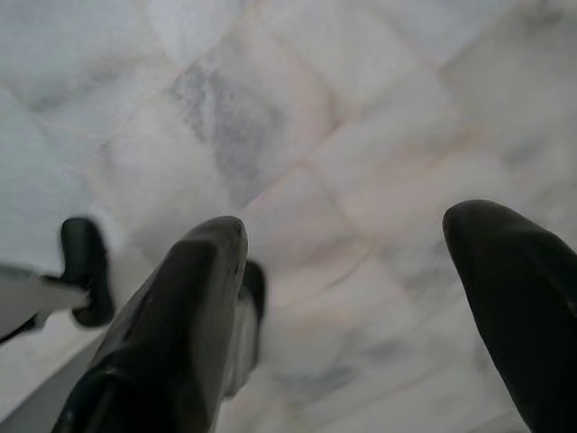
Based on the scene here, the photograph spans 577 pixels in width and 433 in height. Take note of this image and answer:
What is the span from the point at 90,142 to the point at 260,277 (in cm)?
38.3

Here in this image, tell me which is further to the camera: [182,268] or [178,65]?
[178,65]

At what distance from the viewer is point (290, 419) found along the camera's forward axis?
2.186 ft

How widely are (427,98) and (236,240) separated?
0.64m

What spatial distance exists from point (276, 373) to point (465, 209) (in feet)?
2.10

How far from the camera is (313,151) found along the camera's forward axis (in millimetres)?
640

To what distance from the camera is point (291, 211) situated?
645 millimetres

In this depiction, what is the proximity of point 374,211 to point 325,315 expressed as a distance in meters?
0.21

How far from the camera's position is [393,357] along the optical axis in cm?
66.1

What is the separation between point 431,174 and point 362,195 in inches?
4.96

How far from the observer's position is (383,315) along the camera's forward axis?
0.65m

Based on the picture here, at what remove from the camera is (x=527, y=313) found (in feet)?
0.22

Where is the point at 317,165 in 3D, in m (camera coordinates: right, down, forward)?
(0.054, -0.082, 0.641)

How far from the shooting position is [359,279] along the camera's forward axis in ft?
2.13

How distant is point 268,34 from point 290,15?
0.168 ft

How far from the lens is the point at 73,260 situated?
61.2 centimetres

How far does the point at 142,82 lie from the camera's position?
2.093 ft

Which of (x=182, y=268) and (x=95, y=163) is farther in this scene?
(x=95, y=163)

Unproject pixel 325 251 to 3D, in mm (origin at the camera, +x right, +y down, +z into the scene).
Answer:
(69, 69, 648)

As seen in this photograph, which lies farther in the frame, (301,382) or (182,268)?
(301,382)

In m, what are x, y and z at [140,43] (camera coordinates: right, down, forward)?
(-0.257, -0.295, 0.636)
